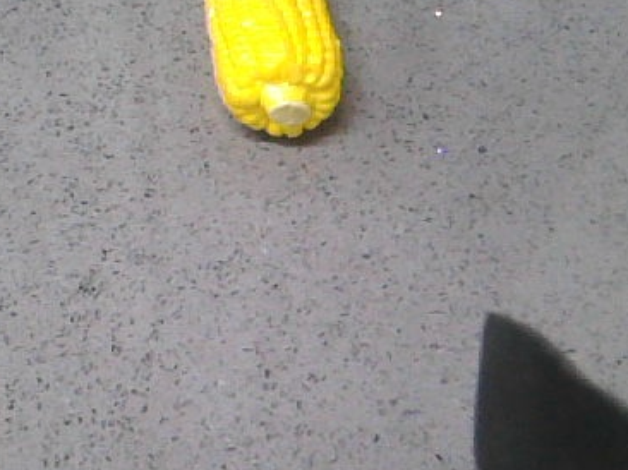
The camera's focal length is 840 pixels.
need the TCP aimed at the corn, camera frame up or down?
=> up
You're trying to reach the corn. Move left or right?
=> right
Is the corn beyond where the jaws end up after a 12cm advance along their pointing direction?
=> yep
